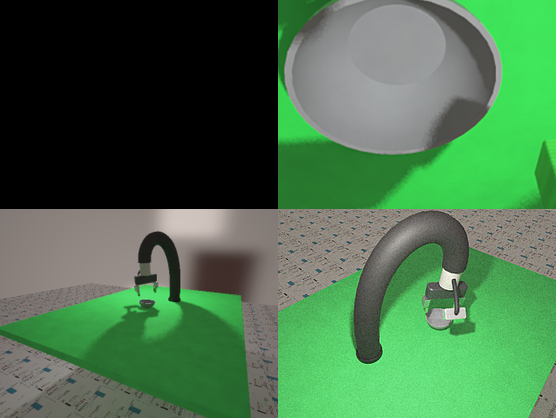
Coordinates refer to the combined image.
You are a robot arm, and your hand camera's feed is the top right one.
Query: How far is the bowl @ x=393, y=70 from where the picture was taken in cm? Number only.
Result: 20.1
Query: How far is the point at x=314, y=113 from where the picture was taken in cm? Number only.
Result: 18.0
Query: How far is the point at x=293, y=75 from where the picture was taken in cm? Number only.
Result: 15.8
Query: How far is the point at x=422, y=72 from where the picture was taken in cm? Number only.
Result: 20.4
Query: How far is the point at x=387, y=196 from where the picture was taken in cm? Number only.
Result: 30.4
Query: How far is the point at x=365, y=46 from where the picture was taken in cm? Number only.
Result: 18.9
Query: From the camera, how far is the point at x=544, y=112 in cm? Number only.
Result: 24.2
